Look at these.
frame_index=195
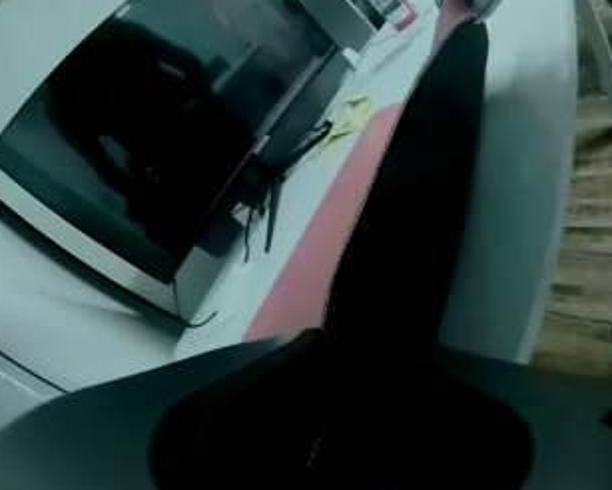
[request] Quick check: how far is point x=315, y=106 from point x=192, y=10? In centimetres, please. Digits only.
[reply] 37.6
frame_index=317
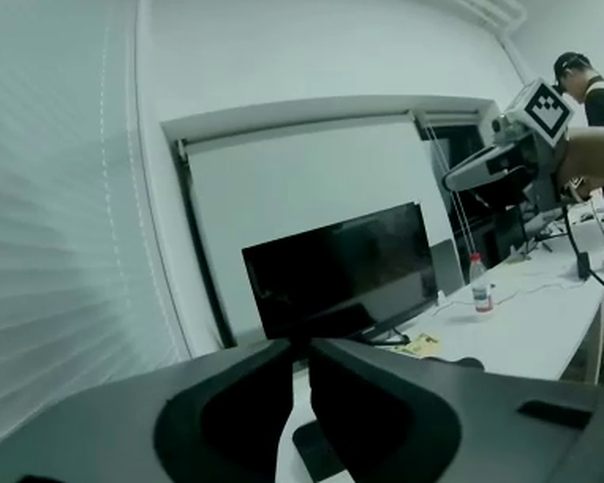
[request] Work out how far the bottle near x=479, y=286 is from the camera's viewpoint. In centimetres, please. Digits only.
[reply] 67.6
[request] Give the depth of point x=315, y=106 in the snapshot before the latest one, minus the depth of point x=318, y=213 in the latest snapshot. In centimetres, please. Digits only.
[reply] -33.3
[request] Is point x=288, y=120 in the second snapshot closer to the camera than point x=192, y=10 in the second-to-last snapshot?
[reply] nope
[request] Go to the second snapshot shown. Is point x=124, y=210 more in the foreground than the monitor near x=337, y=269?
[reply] yep
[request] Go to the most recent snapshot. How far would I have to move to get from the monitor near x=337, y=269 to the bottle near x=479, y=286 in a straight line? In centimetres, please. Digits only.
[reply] 48.3
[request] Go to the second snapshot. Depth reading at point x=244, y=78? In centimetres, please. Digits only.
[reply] 86.0
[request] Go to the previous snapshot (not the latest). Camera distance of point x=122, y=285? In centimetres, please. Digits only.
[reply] 74.1
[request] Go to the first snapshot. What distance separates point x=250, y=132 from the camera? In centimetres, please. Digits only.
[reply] 53.7
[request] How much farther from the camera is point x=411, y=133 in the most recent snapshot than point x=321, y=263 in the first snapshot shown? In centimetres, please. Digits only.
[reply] 86.9
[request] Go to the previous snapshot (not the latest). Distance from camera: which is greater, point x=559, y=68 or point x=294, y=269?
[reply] point x=294, y=269
